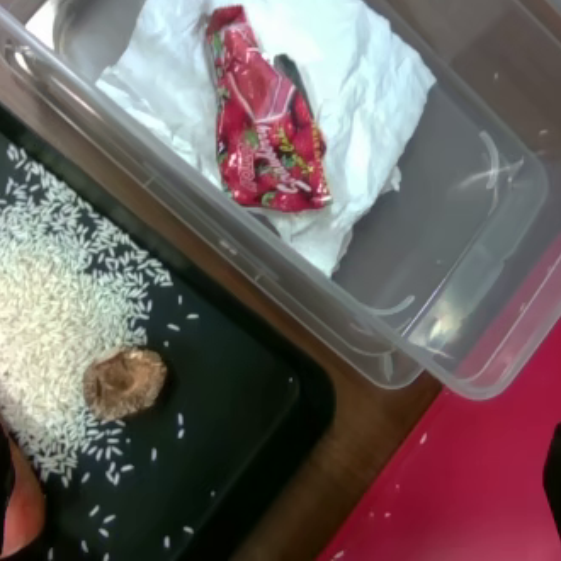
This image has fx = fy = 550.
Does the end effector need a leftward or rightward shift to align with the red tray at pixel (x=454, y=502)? right
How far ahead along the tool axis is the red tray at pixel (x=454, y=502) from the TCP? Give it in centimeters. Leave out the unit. 18.0
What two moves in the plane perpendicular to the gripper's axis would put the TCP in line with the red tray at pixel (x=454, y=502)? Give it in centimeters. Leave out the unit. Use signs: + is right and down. 11.2, 23.0
